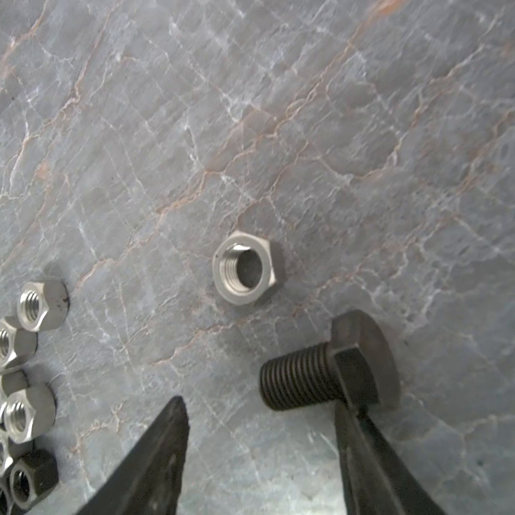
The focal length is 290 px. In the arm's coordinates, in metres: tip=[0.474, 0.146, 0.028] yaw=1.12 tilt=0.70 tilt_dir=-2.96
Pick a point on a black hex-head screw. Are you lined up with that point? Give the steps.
Black hex-head screw: at (345, 369)
Where the gripper would land if it went straight down: (266, 403)
Offset right in the image ≈ 0.028 m
Offset up in the image ≈ 0.017 m
Image right, in the arm's axes = (cos(yaw), sin(yaw)) = (cos(1.12), sin(1.12)) = (0.436, 0.900)
Image up, in the arm's axes = (-sin(yaw), cos(yaw)) = (-0.900, 0.436)
Move = offset right * image right + offset up * image up = 0.028 * (0.436, 0.900) + 0.017 * (-0.900, 0.436) = (-0.003, 0.033) m
Target = tip + move = (0.474, 0.146) + (-0.003, 0.033) = (0.471, 0.179) m
Length of the move = sqrt((-0.003)^2 + 0.033^2) = 0.033 m
Lined up (within 0.02 m)? 0.033 >= 0.02, so no
